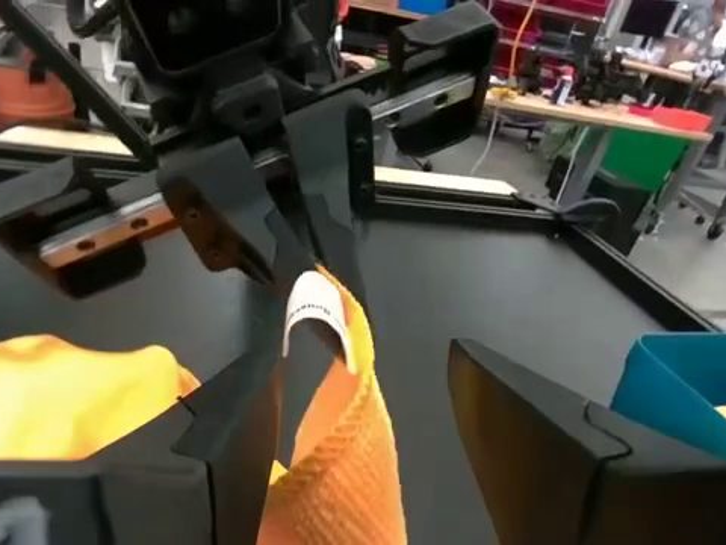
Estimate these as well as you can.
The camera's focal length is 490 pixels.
Which side should I shove the orange towel at (47, 398) from, left or right, so it slides out of the frame across the closer side edge? -> right
Were the photo reflected across its horizontal midline, where would the orange towel at (47, 398) end up, left or right? -> left
